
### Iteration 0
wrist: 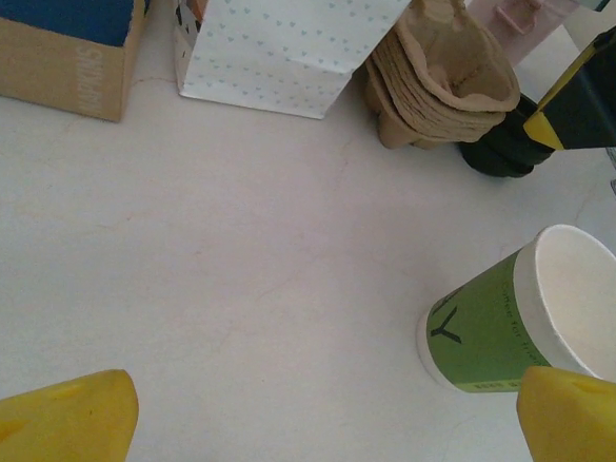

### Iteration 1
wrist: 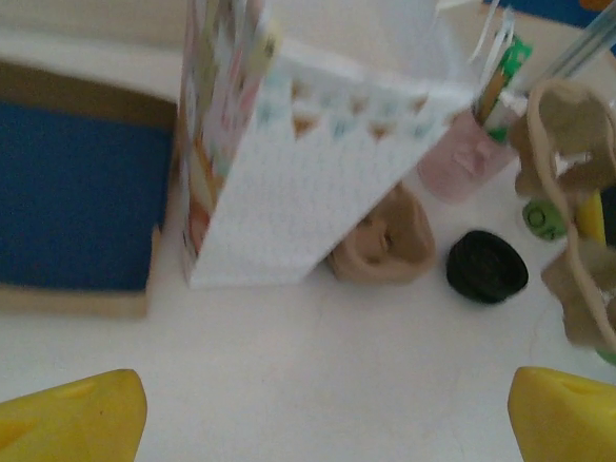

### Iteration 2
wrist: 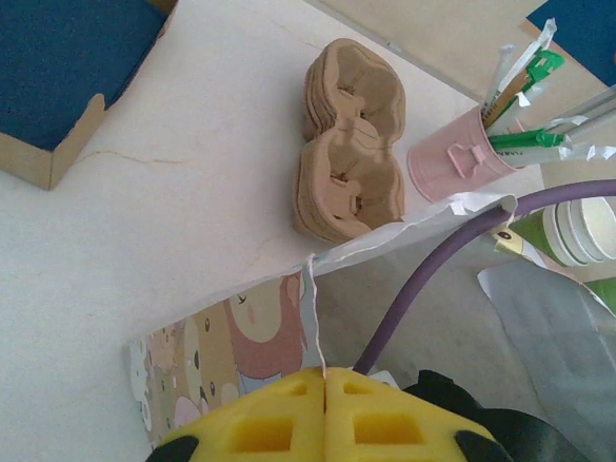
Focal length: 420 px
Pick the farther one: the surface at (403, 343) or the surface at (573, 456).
The surface at (403, 343)
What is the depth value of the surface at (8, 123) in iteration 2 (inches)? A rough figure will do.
12 in
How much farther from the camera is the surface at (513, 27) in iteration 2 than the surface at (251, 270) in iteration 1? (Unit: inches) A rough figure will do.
9 in
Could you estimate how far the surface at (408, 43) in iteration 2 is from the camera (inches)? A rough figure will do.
25 in
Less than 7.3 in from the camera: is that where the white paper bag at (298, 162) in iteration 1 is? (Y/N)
N
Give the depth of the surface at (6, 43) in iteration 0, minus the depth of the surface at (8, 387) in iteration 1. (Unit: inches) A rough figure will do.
-4 in
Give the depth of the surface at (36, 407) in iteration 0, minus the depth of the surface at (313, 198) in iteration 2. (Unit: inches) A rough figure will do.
-11 in
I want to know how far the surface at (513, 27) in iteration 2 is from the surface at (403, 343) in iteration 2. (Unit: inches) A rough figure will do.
23 in
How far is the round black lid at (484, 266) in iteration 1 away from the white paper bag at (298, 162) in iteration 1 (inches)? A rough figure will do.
13 in
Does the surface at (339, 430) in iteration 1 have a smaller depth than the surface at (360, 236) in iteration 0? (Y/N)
N
